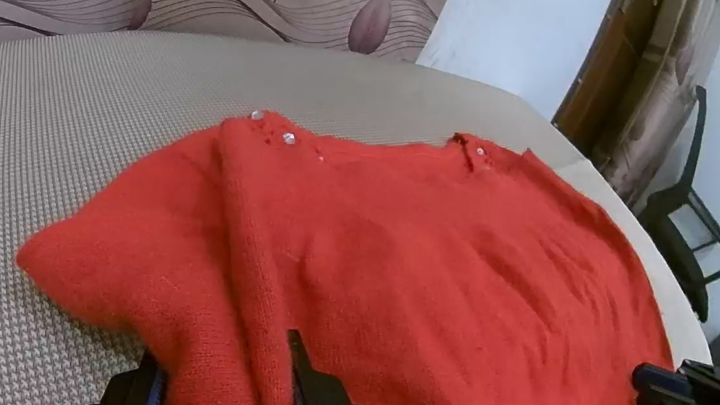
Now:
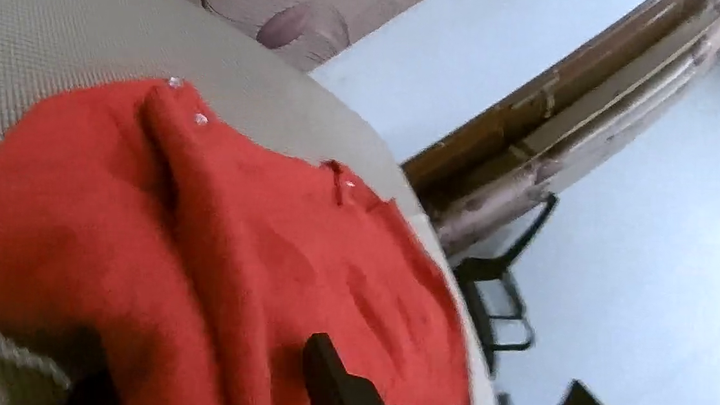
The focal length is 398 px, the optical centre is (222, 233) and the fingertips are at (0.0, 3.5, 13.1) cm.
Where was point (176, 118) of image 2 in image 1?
[233, 148]
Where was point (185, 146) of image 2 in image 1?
[231, 172]
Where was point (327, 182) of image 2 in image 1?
[454, 157]
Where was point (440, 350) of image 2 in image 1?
[615, 295]
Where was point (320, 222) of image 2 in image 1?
[441, 197]
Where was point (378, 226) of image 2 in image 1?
[521, 183]
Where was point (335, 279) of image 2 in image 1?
[465, 248]
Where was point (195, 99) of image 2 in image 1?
[282, 123]
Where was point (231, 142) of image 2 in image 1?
[323, 150]
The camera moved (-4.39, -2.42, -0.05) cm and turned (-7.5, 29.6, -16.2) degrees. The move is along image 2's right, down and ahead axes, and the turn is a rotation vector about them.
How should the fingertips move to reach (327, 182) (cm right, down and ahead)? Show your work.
Match in image 1: (454, 157)
Lens distortion: too large to triangulate
Depth ~ 31.2 cm
Right of the camera ~ 8.5 cm
Down from the camera ~ -4.1 cm
From the fingertips = (right, down, depth) - fingertips = (8.5, -4.1, 31.2) - (0.0, 3.5, 13.1) = (8.5, -7.6, 18.1) cm
Would the fingertips close on that exact spot? no
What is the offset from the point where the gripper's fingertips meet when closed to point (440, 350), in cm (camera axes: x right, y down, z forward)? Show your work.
Match in image 1: (615, 295)
Lens distortion: too large to triangulate
Depth ~ 28.5 cm
Right of the camera ~ 18.2 cm
Down from the camera ~ 9.8 cm
From the fingertips = (right, down, depth) - fingertips = (18.2, 9.8, 28.5) - (0.0, 3.5, 13.1) = (18.2, 6.3, 15.4) cm
Would the fingertips close on that exact spot? no
